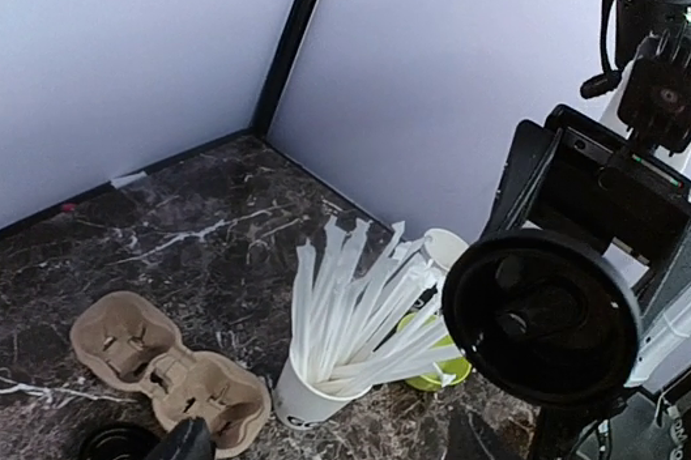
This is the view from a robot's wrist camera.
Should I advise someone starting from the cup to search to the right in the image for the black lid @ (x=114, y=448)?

No.

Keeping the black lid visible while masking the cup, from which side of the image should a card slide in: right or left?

Right.

